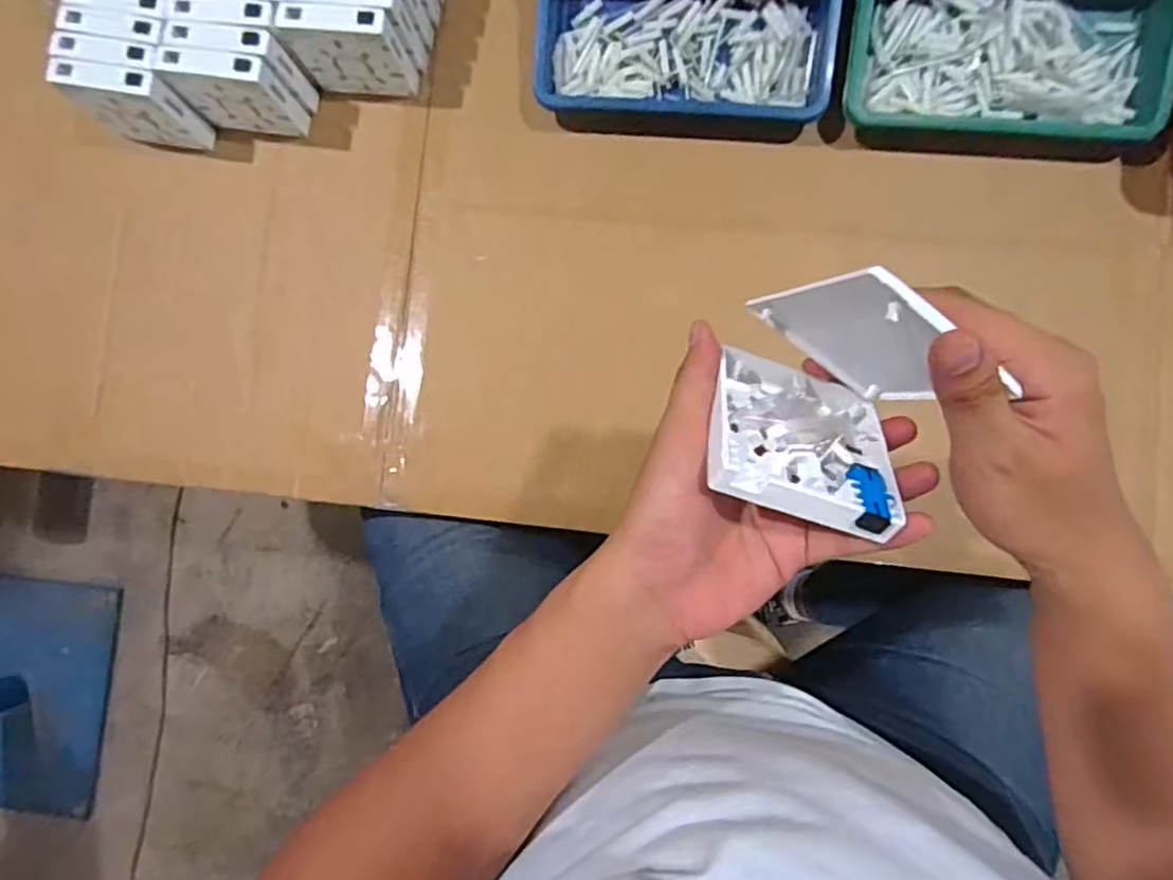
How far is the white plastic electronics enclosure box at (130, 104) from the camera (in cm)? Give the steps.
Edges: (48, 60), (213, 149)
Actual size ≈ 15.8 cm
Apparent size = √((213 − 48)² + (149 − 60)²) = 187 px
Focal length ≈ 670 px
Distance = focal length × actual size ÷ apparent size = 670 × 15.8 ÷ 187 = 56.6 cm
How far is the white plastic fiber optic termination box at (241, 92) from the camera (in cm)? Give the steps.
Edges: (158, 49), (308, 133)
Actual size ≈ 14.4 cm
Apparent size = √((308 − 158)² + (133 − 49)²) = 172 px
Distance = focal length × actual size ÷ apparent size = 670 × 14.4 ÷ 172 = 56.1 cm
